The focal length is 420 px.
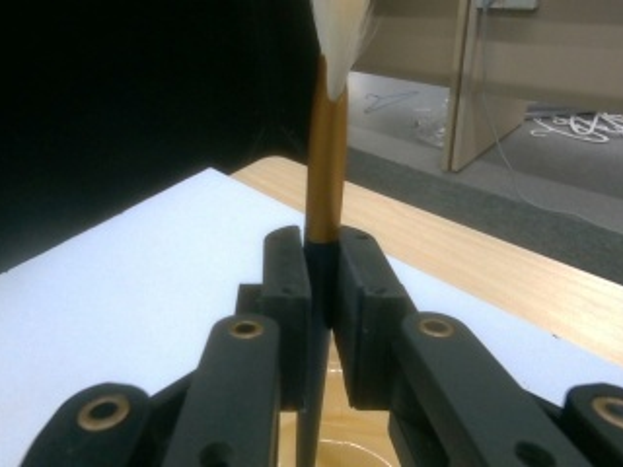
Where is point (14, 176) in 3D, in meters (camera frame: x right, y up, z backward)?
(-0.528, 0.102, -0.708)

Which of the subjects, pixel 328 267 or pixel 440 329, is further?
pixel 328 267

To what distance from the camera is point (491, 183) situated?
164.8cm

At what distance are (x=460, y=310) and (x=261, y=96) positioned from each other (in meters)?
0.930

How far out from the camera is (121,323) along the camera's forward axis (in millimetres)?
316

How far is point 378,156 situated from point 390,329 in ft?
6.200

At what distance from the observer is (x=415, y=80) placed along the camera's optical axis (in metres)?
1.618

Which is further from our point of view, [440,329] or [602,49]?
[602,49]

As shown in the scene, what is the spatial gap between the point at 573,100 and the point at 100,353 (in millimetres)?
1457

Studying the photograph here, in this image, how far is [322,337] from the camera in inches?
3.88

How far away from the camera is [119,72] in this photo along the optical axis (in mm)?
800

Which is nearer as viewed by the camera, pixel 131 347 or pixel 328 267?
pixel 328 267

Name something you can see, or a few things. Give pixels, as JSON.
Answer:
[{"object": "makeup brush", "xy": [326, 164]}]

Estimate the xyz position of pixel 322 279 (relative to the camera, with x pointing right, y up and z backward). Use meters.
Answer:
(0.002, -0.010, -0.097)

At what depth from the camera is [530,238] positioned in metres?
1.392

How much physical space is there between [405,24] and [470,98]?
347mm

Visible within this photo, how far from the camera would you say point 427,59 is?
154.0 centimetres

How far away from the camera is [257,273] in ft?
1.159
